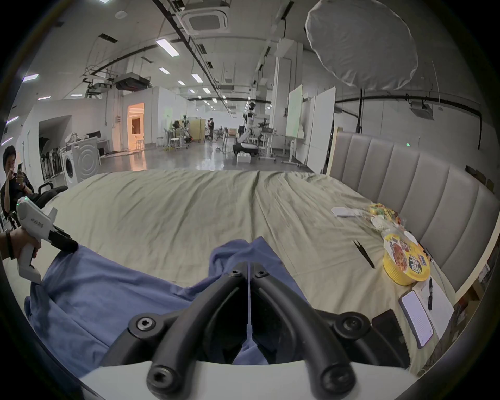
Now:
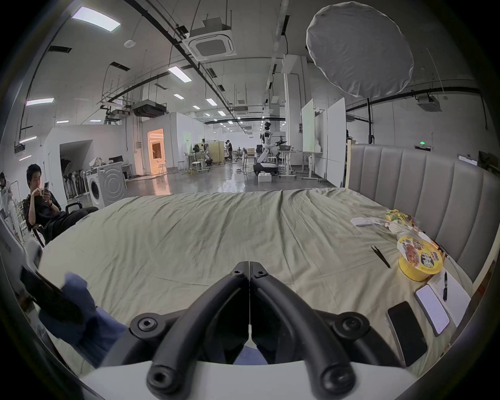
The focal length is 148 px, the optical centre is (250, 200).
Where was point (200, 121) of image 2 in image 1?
[183, 97]
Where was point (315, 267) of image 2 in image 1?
[288, 262]
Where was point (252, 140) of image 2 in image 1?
[235, 120]
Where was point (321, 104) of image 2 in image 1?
[310, 91]
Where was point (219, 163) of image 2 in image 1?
[199, 141]
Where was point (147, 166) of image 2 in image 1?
[124, 141]
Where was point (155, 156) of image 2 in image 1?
[133, 132]
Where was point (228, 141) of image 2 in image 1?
[211, 119]
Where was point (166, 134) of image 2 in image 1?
[147, 109]
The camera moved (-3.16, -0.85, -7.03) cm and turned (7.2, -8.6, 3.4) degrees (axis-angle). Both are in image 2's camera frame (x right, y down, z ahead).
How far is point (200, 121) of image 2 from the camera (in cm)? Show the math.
Match in image 1: (183, 97)
Lens distortion: too large to triangulate
Depth ≈ 681.1 cm
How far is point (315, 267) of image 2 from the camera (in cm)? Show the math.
Match in image 1: (288, 262)
Lens distortion: too large to triangulate
Depth ≈ 33.8 cm
